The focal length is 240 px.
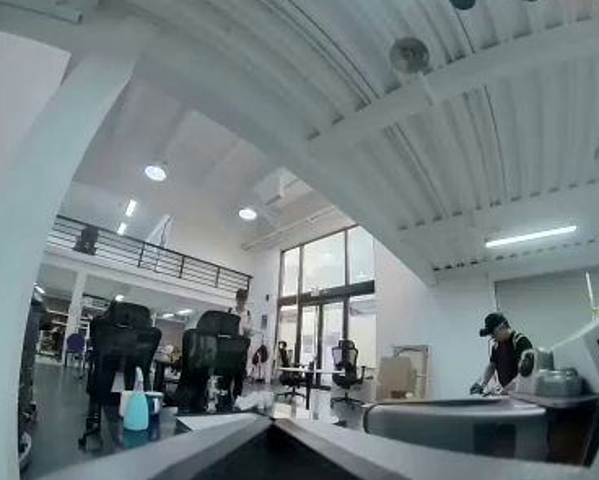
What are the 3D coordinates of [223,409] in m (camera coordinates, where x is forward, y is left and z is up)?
(0.993, 0.369, -0.835)

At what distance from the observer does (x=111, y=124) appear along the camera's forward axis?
4.705m

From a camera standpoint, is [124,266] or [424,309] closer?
[424,309]

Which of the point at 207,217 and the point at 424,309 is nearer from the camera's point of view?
the point at 424,309

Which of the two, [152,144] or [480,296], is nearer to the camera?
[480,296]

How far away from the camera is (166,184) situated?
6553 millimetres

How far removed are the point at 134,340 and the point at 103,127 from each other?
5853 mm

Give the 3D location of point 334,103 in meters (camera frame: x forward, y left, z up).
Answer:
(1.772, -0.265, 1.007)

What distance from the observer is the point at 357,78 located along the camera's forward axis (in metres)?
1.587

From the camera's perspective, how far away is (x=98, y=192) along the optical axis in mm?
5513

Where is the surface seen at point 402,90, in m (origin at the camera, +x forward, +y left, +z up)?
(1.594, -0.710, 1.043)

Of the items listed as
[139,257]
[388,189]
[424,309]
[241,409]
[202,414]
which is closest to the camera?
[202,414]

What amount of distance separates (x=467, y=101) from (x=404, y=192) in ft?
3.834

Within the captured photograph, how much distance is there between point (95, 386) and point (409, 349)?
4787 mm

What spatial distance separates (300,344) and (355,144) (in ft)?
17.911

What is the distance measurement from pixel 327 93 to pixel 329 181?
2.397ft

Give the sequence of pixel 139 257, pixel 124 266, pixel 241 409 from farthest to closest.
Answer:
pixel 139 257 > pixel 124 266 > pixel 241 409

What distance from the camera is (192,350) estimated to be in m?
1.406

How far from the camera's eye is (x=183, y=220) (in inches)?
272.20

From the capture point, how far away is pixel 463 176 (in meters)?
2.282

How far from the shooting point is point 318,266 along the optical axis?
6.824 m

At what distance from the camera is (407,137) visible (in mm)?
1991

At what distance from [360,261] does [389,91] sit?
4702mm
